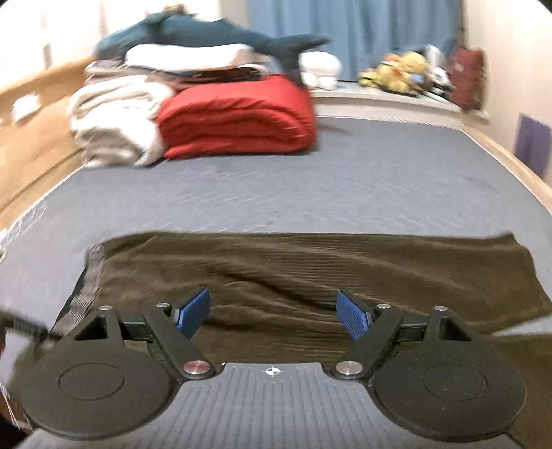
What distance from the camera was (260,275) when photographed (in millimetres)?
390

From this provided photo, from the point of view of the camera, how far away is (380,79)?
119.8 centimetres

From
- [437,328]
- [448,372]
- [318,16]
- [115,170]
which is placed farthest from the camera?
[318,16]

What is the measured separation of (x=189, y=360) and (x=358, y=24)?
6.668ft

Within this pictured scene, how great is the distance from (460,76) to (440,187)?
909 mm

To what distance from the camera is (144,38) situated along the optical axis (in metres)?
0.787

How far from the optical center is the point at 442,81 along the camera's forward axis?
3.364ft

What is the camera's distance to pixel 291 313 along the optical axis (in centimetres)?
33.5

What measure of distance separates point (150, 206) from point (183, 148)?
328 mm

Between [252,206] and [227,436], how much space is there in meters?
0.602

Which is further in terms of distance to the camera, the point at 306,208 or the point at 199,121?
the point at 199,121

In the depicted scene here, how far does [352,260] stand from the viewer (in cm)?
39.8

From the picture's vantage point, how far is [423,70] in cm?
104.6

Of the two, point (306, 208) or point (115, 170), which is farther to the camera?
point (115, 170)

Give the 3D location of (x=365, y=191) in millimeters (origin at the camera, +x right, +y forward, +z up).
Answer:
(243, 637, 100)

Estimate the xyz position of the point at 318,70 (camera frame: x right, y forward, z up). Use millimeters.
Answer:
(238, 1130, 824)

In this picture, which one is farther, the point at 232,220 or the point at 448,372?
the point at 232,220

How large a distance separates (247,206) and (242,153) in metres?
0.374

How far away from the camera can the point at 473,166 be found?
0.736m

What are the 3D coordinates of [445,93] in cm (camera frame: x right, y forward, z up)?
(98.1, 105.8, 77.3)

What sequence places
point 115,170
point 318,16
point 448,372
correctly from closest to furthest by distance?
point 448,372 < point 115,170 < point 318,16

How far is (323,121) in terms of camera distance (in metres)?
1.178

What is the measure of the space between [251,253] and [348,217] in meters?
0.249
